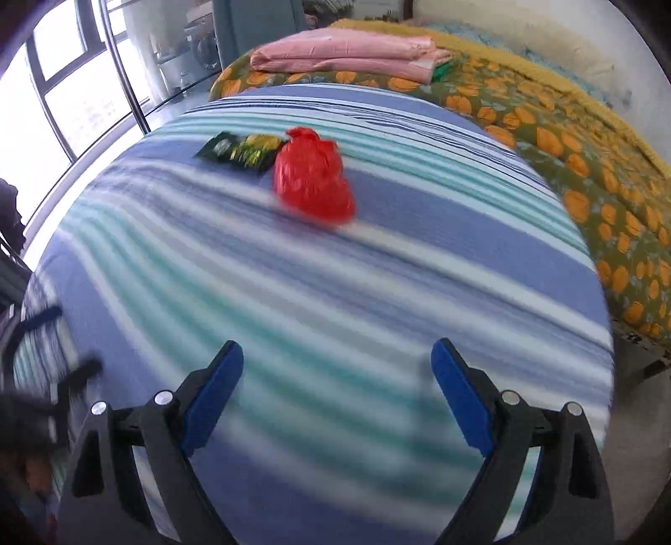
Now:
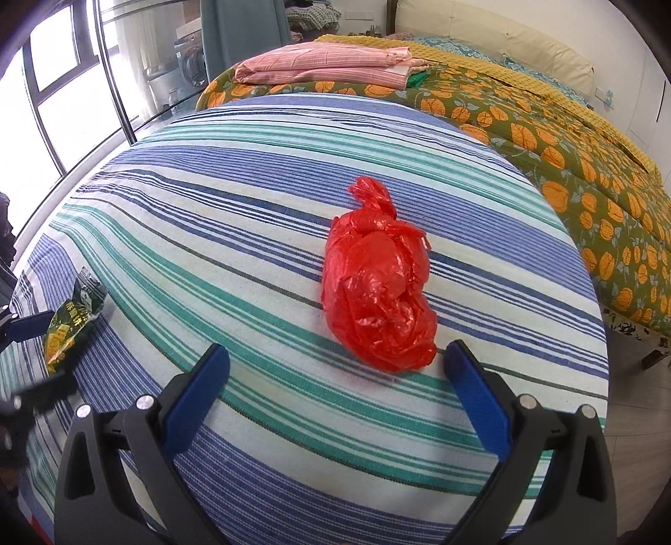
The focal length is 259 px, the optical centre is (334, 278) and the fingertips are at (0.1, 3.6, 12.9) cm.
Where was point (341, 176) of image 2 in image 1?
[366, 188]
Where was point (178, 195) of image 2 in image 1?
[197, 200]
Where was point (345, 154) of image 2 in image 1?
[370, 159]
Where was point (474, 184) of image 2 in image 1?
[498, 197]
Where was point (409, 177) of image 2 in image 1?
[436, 191]
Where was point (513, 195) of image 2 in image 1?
[536, 211]
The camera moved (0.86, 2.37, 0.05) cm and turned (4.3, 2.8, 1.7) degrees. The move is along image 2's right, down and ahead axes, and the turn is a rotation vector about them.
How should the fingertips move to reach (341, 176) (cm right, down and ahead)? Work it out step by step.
Match in image 1: (366, 188)
Lens distortion: small
Without the rotation = (366, 188) rotated by (-4.3, -2.8, -1.7) degrees = (350, 209)
Disparity in y = 209 - 176 = 33 px
Pixels from centre = 209 - 278 = -69 px
Depth = (focal length × move down - pixels from centre × move ahead) / disparity = (259 × 2.37 - (-69) × 0.05) / 33 = (613.83 - (-3.45)) / 33 = 617.28 / 33 = 18.7 cm
Right of the camera ≈ 0.5 cm
Down from the camera ≈ -7.8 cm
From the fingertips = (right, down, depth) - fingertips = (0.5, -7.8, 18.7) - (0.1, 3.6, 12.9) = (0.4, -11.4, 5.8) cm
If I closed now, would that point be between the fingertips? no
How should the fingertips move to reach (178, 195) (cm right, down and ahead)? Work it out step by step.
Match in image 1: (197, 200)
Lens distortion: too large to triangulate
Estimated depth ≈ 19.0 cm
Right of the camera ≈ -13.8 cm
Down from the camera ≈ -7.3 cm
From the fingertips = (right, down, depth) - fingertips = (-13.8, -7.3, 19.0) - (0.1, 3.6, 12.9) = (-13.9, -10.9, 6.1) cm
If I closed now, would that point be between the fingertips? no
